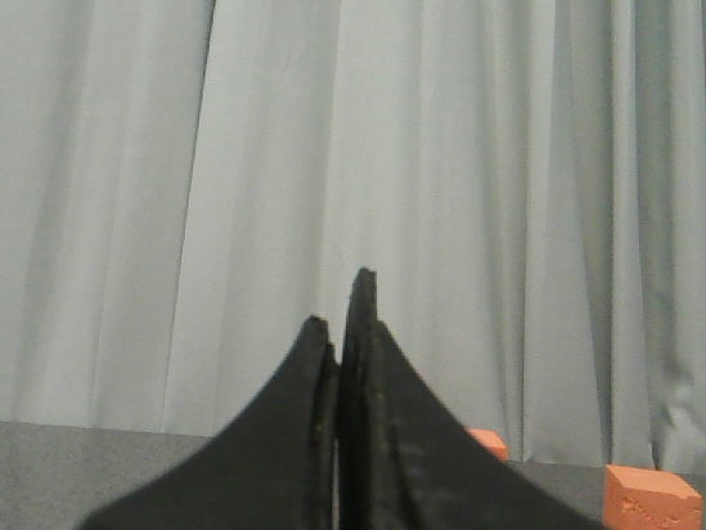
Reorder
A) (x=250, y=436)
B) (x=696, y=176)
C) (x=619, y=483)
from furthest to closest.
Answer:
(x=696, y=176) > (x=619, y=483) > (x=250, y=436)

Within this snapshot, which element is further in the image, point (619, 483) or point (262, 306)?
point (262, 306)

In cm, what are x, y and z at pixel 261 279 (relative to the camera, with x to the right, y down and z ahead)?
(-11.5, 1.8, 79.7)

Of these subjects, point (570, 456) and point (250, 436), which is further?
point (570, 456)

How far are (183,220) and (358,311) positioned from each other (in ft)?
2.355

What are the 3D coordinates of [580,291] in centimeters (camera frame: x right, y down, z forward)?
(28.0, 3.2, 78.5)

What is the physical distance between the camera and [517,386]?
2.641ft

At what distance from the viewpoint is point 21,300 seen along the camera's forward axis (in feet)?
2.626

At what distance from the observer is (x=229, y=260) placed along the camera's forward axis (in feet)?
2.617

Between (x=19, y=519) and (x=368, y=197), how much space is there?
1.609 ft

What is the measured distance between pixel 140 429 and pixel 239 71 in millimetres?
463

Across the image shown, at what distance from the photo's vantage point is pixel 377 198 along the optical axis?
795 mm

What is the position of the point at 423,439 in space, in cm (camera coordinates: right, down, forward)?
(0.9, 2.1, 7.9)

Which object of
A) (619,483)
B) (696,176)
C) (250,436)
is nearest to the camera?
(250,436)

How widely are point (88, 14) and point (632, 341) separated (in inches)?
31.96

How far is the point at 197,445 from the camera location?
2.480ft

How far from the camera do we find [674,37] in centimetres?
79.3

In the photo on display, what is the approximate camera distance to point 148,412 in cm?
79.6

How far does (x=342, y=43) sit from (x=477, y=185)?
0.253m

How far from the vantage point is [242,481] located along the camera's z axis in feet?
0.216

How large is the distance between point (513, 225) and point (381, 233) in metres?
0.169

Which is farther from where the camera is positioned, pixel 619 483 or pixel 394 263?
pixel 394 263

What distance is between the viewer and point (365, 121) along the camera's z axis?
79.7 cm
